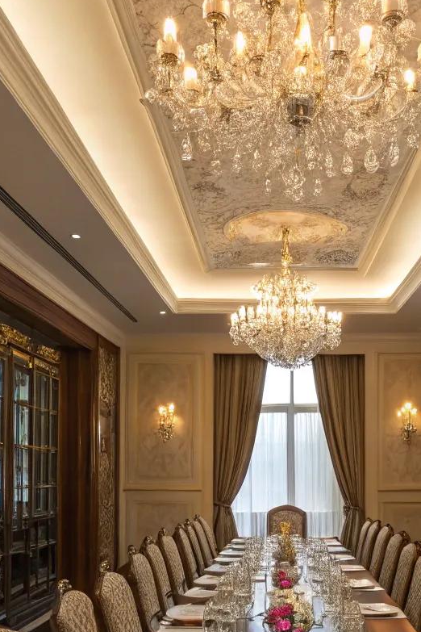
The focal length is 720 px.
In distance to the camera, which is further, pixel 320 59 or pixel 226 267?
pixel 226 267

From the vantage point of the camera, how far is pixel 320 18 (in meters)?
3.34

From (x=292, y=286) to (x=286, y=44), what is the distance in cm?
277

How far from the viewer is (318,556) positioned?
3936mm

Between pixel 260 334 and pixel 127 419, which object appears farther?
pixel 127 419

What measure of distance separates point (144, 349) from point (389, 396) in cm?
297

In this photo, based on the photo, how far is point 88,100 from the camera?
4.07m

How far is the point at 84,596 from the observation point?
2.64 meters

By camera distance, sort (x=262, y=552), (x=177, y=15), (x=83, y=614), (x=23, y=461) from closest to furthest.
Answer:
(x=83, y=614) < (x=177, y=15) < (x=262, y=552) < (x=23, y=461)

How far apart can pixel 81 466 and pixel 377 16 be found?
5.43 metres

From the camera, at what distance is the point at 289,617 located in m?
2.46

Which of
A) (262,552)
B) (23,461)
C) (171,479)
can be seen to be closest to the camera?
(262,552)

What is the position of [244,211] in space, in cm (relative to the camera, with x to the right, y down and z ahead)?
(28, -80, 574)

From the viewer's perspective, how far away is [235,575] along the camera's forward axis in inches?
132

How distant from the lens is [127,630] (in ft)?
10.3

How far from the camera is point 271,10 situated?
2.55 meters

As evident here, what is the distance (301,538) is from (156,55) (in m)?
3.93

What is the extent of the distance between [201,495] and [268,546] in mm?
2949

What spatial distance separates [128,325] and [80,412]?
4.12 feet

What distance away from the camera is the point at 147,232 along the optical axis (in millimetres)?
6191

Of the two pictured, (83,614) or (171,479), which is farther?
(171,479)

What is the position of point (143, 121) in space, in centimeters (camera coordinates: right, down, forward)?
(-37, -109, 432)

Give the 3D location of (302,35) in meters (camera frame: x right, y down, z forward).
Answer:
(0.34, -1.01, 2.74)
